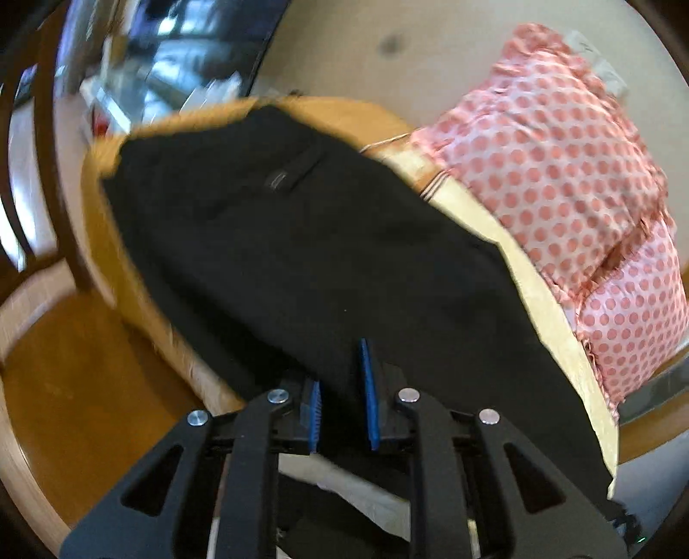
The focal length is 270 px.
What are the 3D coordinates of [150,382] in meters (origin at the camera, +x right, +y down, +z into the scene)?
(-0.314, 0.165, 0.324)

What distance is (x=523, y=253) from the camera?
1.345 ft

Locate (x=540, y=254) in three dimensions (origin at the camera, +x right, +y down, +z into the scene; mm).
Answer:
(374, -51, 404)

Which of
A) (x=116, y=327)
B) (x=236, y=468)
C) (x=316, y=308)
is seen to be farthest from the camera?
(x=116, y=327)

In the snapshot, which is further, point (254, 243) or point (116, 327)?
point (116, 327)

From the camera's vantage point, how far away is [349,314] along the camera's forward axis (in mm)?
133

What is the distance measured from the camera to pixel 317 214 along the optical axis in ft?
0.531

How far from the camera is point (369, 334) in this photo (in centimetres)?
13.5

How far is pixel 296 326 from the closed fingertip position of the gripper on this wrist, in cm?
3.6

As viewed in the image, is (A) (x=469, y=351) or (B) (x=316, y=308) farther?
(A) (x=469, y=351)

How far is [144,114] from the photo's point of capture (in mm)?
578

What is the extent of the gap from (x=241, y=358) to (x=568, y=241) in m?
0.553

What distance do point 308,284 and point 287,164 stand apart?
0.097 meters

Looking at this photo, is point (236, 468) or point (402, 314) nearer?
point (236, 468)

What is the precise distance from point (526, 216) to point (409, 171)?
25.0 centimetres

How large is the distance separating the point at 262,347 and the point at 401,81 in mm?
650

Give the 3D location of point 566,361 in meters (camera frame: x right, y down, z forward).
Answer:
(0.365, 0.132, 0.306)

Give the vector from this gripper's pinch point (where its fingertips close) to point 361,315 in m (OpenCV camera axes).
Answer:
(0.010, -0.017, 0.008)

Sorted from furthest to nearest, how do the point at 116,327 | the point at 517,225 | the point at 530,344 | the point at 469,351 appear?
the point at 517,225 > the point at 116,327 > the point at 530,344 > the point at 469,351

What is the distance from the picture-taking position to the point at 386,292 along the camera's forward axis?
0.526 feet

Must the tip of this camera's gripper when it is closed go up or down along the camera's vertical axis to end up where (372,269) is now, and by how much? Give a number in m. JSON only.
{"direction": "up", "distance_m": 0.042}

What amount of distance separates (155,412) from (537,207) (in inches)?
29.03

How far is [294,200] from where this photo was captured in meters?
0.158

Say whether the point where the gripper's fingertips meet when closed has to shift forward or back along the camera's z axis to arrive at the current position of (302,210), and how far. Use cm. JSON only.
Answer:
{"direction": "forward", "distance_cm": 2.6}

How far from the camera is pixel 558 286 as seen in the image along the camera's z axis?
0.402m

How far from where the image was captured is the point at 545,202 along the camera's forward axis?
0.364m

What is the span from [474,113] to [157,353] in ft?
2.391
